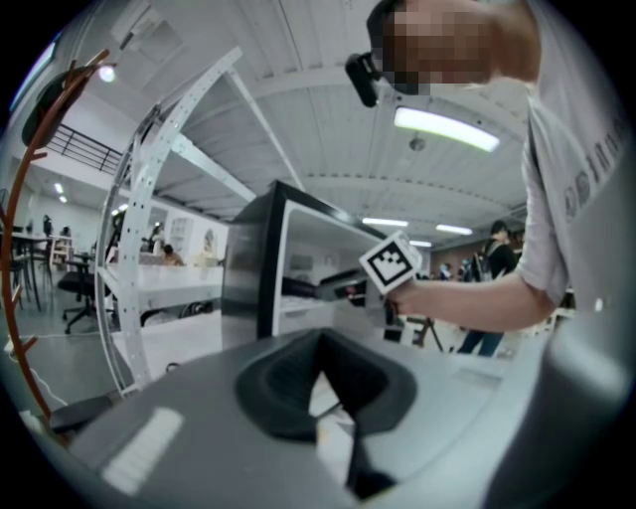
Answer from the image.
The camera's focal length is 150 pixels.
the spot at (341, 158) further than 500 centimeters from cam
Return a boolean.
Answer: false
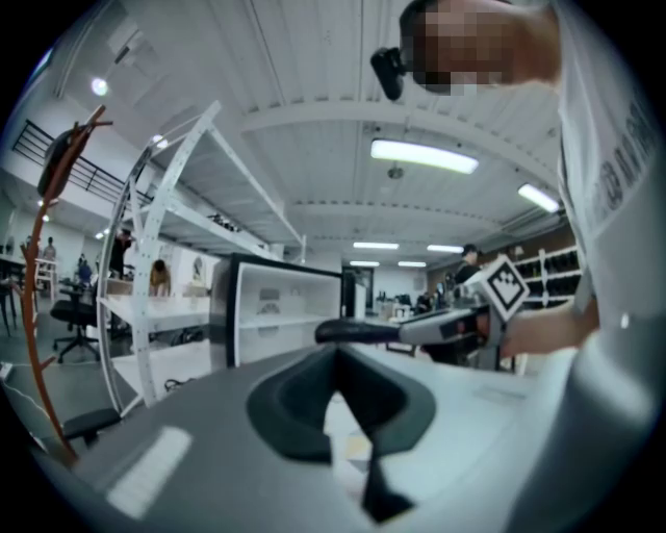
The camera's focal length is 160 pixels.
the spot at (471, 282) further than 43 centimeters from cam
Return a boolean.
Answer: false
